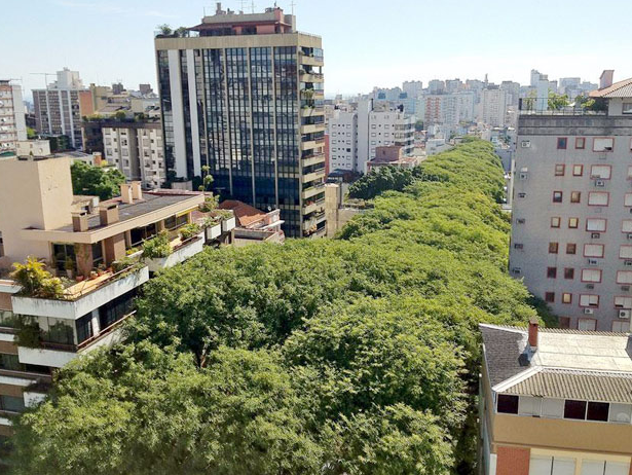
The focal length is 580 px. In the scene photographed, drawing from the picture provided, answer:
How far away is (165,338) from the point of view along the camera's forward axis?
91.2 feet

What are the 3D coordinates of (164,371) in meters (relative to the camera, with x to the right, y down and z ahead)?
(-6.56, 5.83, 25.38)

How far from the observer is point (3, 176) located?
99.7ft

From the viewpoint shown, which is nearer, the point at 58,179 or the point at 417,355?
the point at 417,355

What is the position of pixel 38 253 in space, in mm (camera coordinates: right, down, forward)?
(-14619, 841, 30915)

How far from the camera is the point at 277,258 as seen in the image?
3405 centimetres

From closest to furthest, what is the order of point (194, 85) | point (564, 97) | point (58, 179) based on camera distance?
1. point (58, 179)
2. point (564, 97)
3. point (194, 85)

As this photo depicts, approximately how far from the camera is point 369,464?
2176cm

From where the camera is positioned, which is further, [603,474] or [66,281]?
[66,281]

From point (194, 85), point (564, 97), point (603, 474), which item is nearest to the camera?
point (603, 474)

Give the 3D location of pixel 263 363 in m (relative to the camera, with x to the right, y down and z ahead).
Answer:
(-2.21, 5.31, 24.60)

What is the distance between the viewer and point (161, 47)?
237ft

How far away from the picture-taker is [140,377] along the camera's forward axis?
965 inches

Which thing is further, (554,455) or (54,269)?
(54,269)

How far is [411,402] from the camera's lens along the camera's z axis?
23878 mm

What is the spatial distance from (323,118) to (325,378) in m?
54.7

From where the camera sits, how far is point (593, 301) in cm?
4550

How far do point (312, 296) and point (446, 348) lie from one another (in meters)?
7.47

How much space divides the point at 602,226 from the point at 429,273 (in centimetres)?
1747

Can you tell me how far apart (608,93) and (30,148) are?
41.6m

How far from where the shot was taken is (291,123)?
70513 mm

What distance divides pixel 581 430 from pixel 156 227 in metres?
24.9

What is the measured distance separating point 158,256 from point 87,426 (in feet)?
38.0
